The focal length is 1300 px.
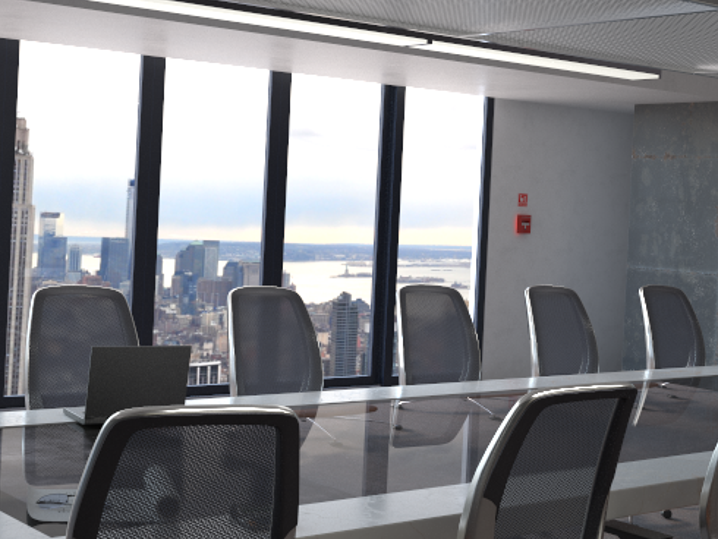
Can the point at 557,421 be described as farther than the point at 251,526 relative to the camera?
Yes

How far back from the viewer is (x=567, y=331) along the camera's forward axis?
702 cm

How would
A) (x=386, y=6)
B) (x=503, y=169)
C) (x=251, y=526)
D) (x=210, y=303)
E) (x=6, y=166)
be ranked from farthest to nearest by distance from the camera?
(x=503, y=169) > (x=210, y=303) > (x=6, y=166) > (x=386, y=6) > (x=251, y=526)

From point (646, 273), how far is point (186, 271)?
4080mm

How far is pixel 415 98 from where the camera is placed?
10.9 metres

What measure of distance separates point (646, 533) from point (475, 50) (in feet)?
13.1

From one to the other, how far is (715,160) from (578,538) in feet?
25.8

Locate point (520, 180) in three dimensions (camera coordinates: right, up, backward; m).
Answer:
(1.46, 0.80, -11.77)

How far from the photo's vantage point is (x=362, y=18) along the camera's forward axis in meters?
5.18

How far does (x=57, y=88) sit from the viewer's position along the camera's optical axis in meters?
8.93

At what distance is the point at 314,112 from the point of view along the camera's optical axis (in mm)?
10355

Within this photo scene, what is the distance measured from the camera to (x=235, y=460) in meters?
2.65

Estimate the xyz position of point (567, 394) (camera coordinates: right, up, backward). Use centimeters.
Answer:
(48, -29, -303)

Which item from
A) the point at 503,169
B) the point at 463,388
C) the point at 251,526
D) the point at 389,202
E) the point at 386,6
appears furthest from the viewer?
the point at 503,169

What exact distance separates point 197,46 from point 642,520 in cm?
405

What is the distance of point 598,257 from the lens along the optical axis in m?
12.5

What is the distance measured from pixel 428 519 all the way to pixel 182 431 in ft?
3.50

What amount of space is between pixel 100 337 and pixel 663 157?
699 centimetres

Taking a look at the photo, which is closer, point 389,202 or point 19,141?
point 19,141

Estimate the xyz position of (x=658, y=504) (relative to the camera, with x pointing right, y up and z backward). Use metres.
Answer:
(0.91, -0.72, -4.04)

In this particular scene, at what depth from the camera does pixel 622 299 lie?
12.8 m

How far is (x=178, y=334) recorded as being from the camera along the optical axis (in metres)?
9.70
